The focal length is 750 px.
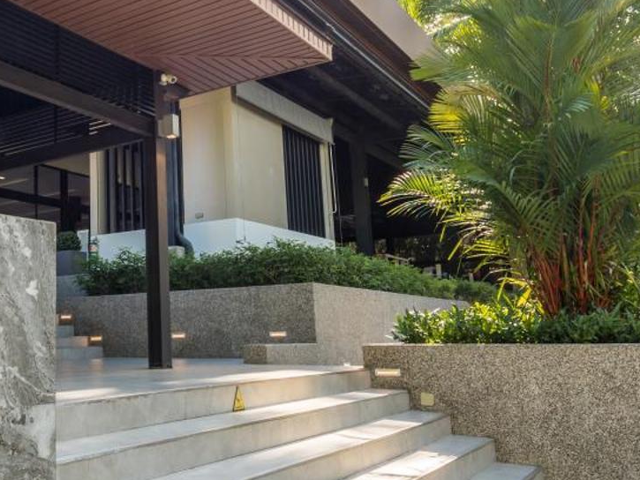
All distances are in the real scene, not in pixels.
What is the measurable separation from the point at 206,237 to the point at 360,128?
679 cm

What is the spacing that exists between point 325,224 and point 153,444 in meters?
11.1

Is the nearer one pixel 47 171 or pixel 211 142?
pixel 211 142

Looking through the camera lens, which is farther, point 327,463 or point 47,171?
point 47,171

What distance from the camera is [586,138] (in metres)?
7.13

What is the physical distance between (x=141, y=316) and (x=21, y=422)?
621cm

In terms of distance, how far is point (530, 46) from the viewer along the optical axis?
7.15 meters

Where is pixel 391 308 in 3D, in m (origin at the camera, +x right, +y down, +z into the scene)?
(0.86, 0.90, 11.17)

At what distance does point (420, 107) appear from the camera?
15.8 meters

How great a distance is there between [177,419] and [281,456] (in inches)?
25.7

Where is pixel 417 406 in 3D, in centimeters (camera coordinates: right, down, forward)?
(77, 147, 743)

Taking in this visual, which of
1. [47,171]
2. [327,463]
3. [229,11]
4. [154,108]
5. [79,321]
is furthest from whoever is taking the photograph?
[47,171]

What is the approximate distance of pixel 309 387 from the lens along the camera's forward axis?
649 centimetres

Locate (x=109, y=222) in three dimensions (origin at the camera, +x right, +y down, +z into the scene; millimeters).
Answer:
(-3265, -255, 11271)

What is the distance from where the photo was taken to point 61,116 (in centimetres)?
787

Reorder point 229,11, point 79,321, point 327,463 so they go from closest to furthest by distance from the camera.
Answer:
point 327,463
point 229,11
point 79,321

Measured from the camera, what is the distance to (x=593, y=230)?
739 centimetres

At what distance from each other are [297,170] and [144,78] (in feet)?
22.1

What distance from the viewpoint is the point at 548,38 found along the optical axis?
23.2 ft

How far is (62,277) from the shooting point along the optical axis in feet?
34.1

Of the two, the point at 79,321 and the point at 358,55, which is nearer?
the point at 79,321

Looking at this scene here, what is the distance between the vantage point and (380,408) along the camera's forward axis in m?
6.73

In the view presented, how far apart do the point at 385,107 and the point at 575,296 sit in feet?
29.1
